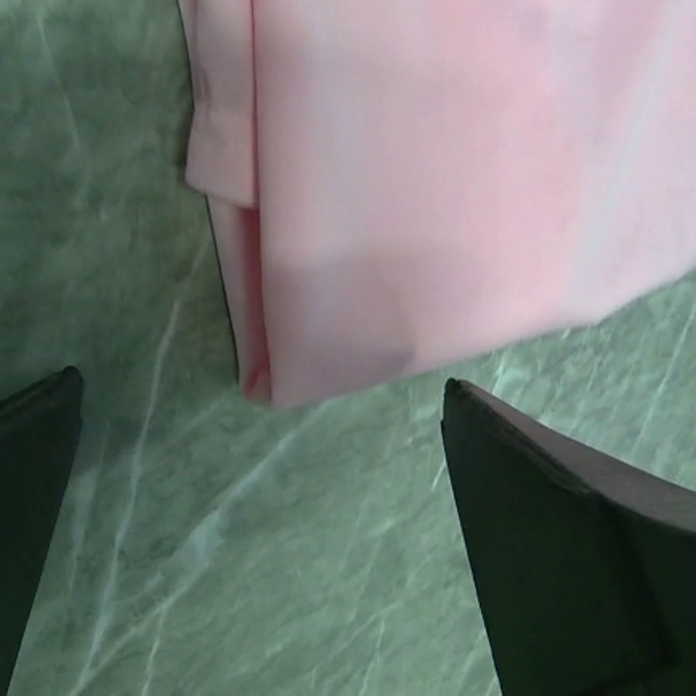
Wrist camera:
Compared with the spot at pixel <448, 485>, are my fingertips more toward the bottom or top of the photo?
top
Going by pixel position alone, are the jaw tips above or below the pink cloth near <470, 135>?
below
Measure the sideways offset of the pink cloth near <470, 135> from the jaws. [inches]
right by 2.2
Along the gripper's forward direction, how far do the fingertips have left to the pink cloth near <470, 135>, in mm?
63
